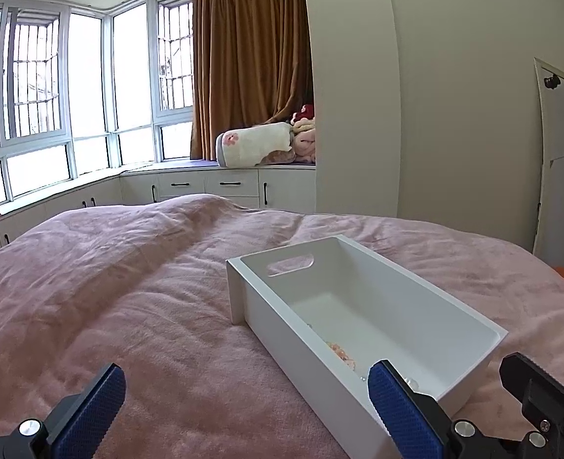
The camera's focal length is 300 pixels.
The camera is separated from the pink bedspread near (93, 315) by 0.36m.
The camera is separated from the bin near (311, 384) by 0.25m.
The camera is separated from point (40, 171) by 1.84m.
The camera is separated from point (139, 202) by 1.99m.
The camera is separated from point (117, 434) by 0.20m.
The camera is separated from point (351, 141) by 1.28m.
